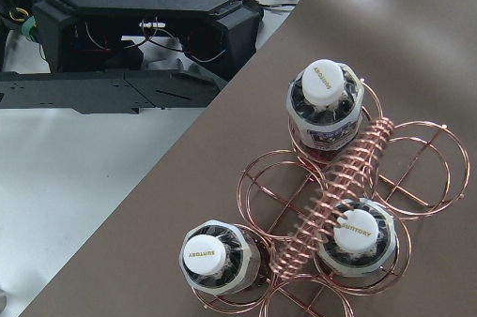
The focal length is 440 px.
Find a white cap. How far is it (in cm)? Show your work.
Location: (204, 255)
Endpoints: (182, 255), (225, 255)
Size in the image = 225 - 182 = 43 px
True size ≈ 3.2 cm
Depth = focal length * true size / size in the image = 440 * 3.2 / 43 = 32.7 cm
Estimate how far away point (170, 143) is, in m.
0.67
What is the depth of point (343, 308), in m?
0.50
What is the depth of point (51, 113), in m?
0.72
